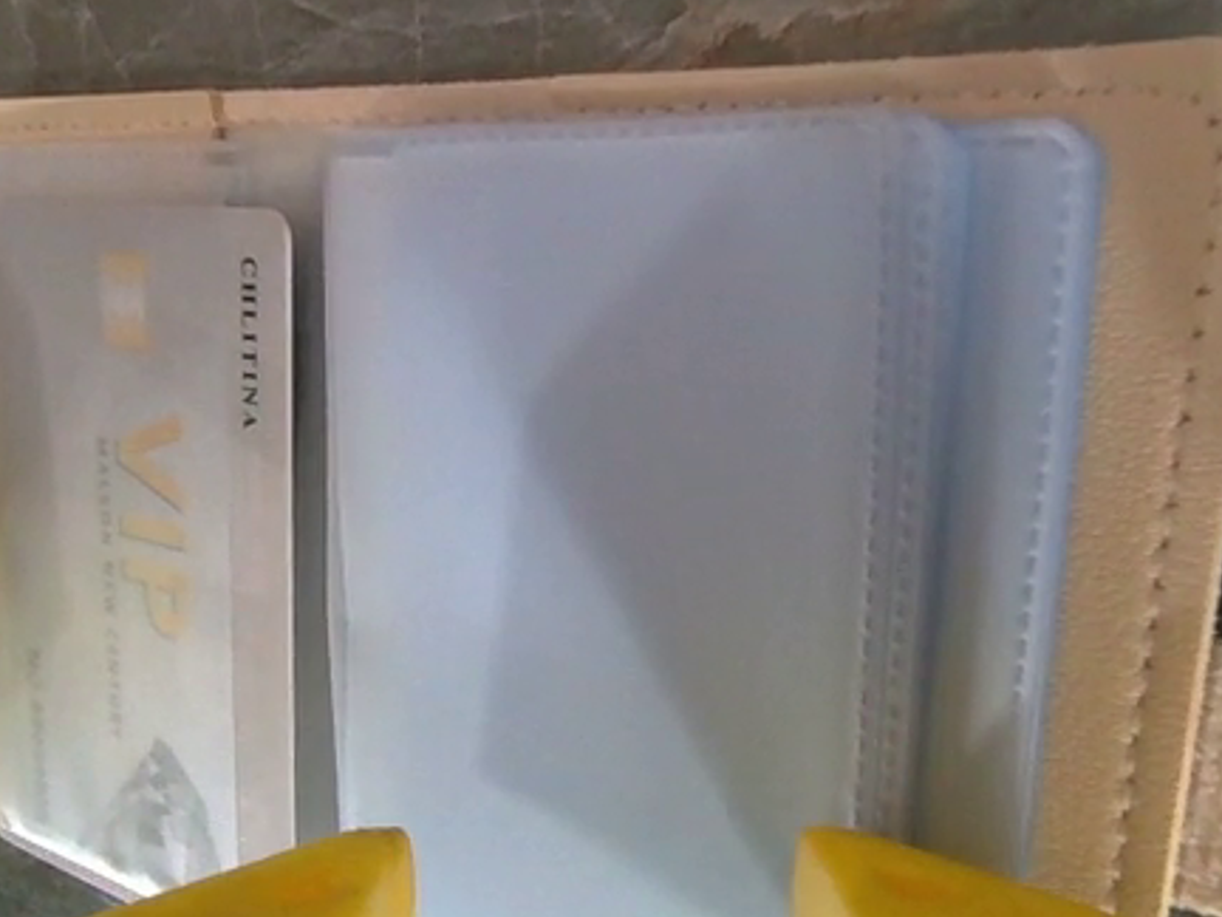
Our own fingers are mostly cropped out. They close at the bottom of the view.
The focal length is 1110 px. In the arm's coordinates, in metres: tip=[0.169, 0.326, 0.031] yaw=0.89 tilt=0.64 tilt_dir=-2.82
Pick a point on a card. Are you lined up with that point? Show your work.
Card: at (140, 533)
Where the gripper would land if lowered straight down: (647, 849)
Error right in the image ≈ -0.067 m
Error up in the image ≈ 0.022 m
Image right, in the arm's axes = (cos(yaw), sin(yaw)) = (cos(0.89), sin(0.89)) = (0.629, 0.777)
Image up, in the arm's axes = (-sin(yaw), cos(yaw)) = (-0.777, 0.629)
Move = error right × image right + error up × image up = -0.067 × (0.629, 0.777) + 0.022 × (-0.777, 0.629) = (-0.059, -0.038) m
Target = tip + move = (0.169, 0.326) + (-0.059, -0.038) = (0.110, 0.288) m
Length of the move = √((-0.059)² + (-0.038)²) = 0.070 m
Lined up (within 0.02 m)? 0.070 ≥ 0.02, so no
